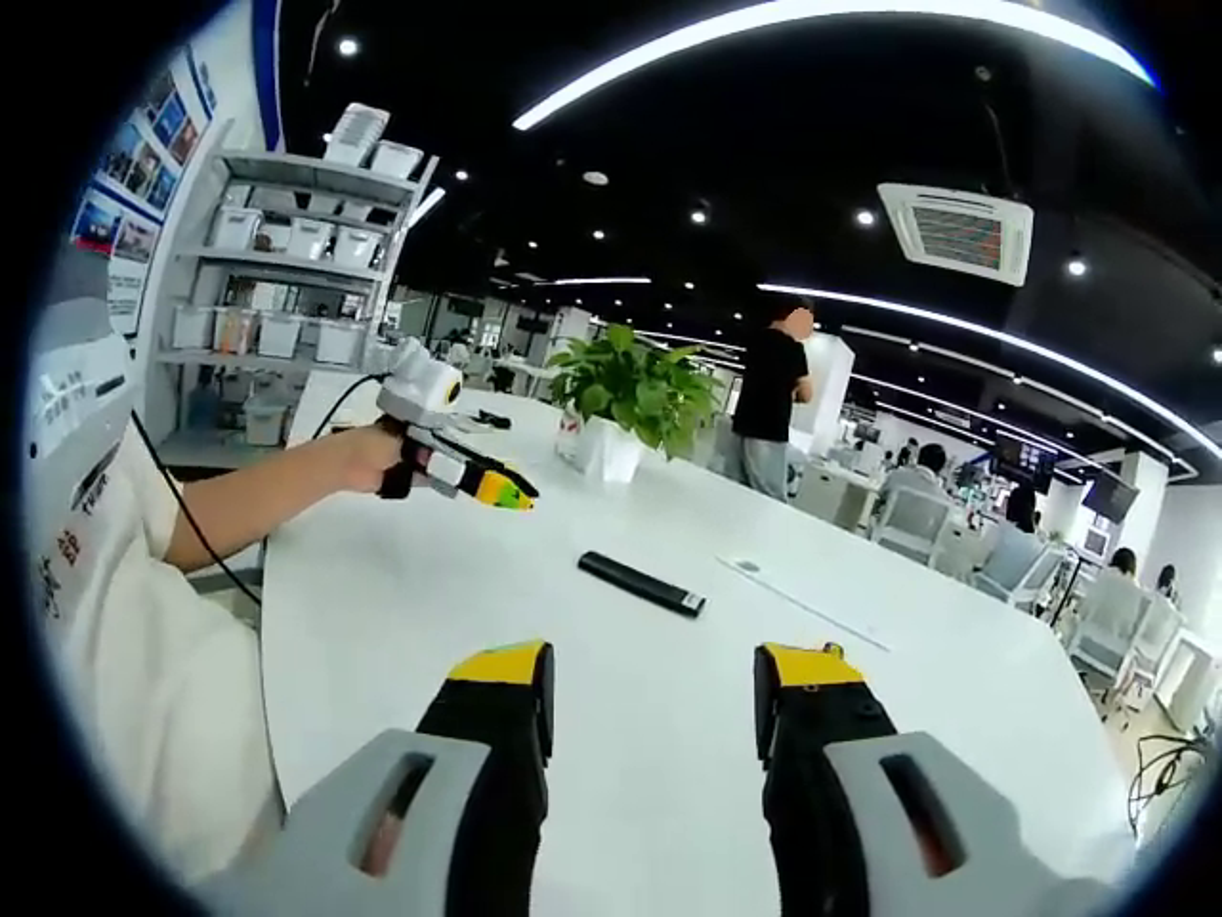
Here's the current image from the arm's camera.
what is distance between the plant at column 631, row 392 and the person at column 774, row 405 Approximately 1595 millimeters.
Give me a length estimate for the plant at column 631, row 392. Approximately 354 millimeters.
what depth is the plant at column 631, row 392 at Approximately 765 millimeters.
Is the remote at column 642, row 583 or is the person at column 774, row 405 the farther one from the camera? The person.
